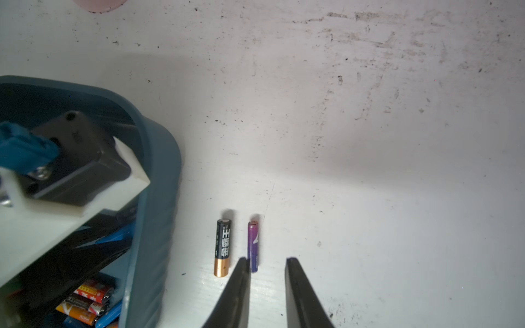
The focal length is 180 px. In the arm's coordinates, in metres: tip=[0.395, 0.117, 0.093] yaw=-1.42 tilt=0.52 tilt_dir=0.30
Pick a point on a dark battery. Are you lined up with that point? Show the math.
Dark battery: pixel (221, 268)
Going straight down, the gripper lands at: (271, 222)
Error right in the picture ≈ -0.046 m
Error up in the picture ≈ -0.037 m
Picture right, in the arm's axes = (cos(yaw), sin(yaw)) = (cos(-1.42), sin(-1.42)) = (0.150, -0.989)
Picture up, in the arm's axes = (-sin(yaw), cos(yaw)) = (0.989, 0.150)
Move = error right · picture right + error up · picture up = -0.046 · (0.150, -0.989) + (-0.037) · (0.989, 0.150) = (-0.043, 0.040) m
Goal = tip + move = (0.395, 0.117) + (-0.043, 0.040) = (0.352, 0.157) m
Length of the move = √((-0.043)² + 0.040²) = 0.059 m
Lined up (within 0.02 m)? 0.059 ≥ 0.02, so no
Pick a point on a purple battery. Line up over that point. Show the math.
Purple battery: pixel (252, 224)
Going straight down, the gripper lands at: (271, 222)
Error right in the picture ≈ -0.017 m
Error up in the picture ≈ 0.000 m
Picture right, in the arm's axes = (cos(yaw), sin(yaw)) = (cos(-1.42), sin(-1.42)) = (0.150, -0.989)
Picture up, in the arm's axes = (-sin(yaw), cos(yaw)) = (0.989, 0.150)
Move = error right · picture right + error up · picture up = -0.017 · (0.150, -0.989) + 0.000 · (0.989, 0.150) = (-0.003, 0.017) m
Goal = tip + move = (0.395, 0.117) + (-0.003, 0.017) = (0.392, 0.134) m
Length of the move = √((-0.003)² + 0.017²) = 0.017 m
Lined up before the move (within 0.02 m)? 0.017 < 0.02, so yes
